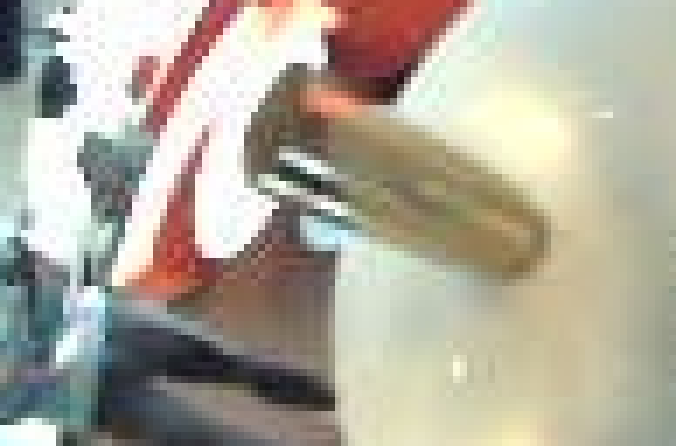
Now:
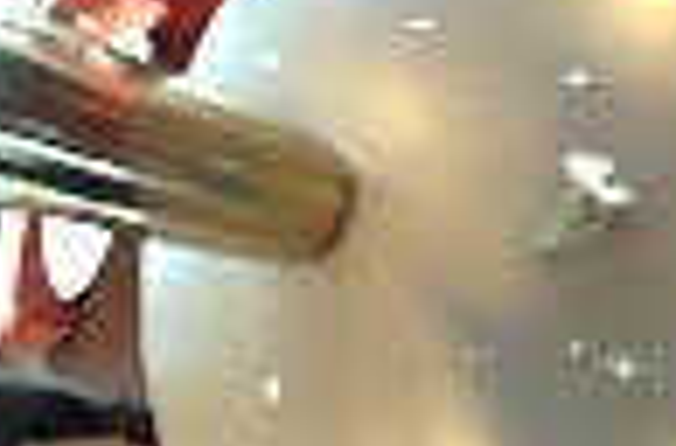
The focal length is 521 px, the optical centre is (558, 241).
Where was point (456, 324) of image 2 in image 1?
[605, 343]
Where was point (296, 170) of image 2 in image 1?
[506, 213]
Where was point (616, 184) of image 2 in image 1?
out of view
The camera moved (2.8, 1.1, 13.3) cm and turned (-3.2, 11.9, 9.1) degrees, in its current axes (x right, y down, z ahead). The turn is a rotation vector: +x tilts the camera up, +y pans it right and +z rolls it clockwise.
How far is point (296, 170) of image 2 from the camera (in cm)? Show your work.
Match in image 1: (506, 213)
Lens distortion: too large to triangulate
Depth by eye ≈ 32.2 cm
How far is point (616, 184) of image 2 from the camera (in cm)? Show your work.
Match in image 1: out of view, so can't triangulate
Depth by eye ≈ 28.3 cm
